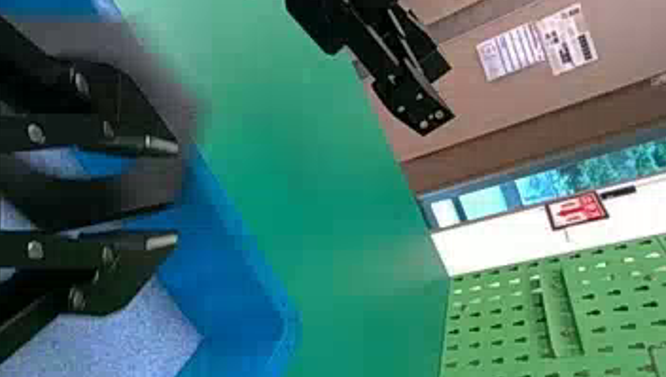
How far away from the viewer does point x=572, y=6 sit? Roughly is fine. 201 cm
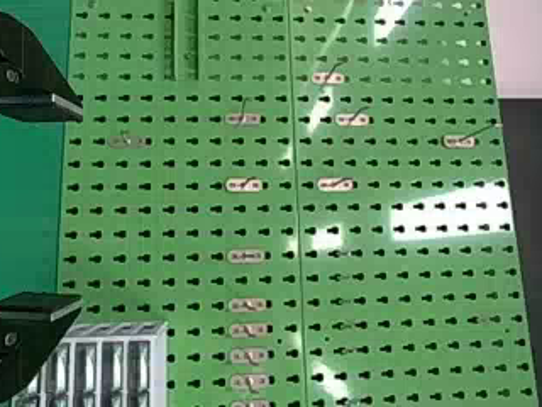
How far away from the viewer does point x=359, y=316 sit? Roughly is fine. 78 cm
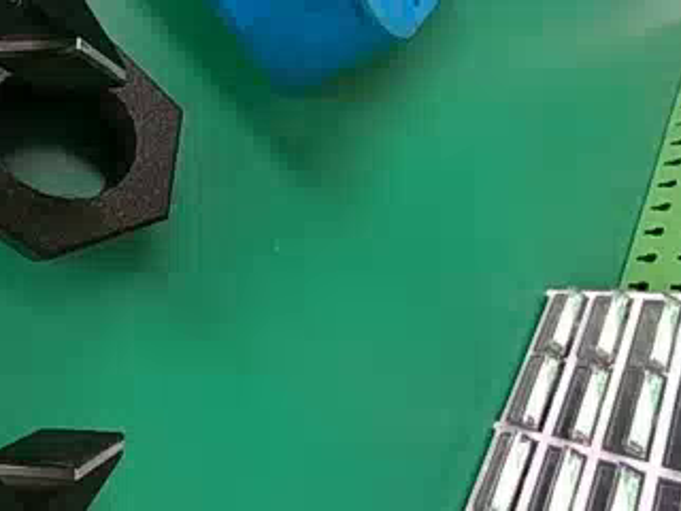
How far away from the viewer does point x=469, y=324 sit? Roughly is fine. 41 cm
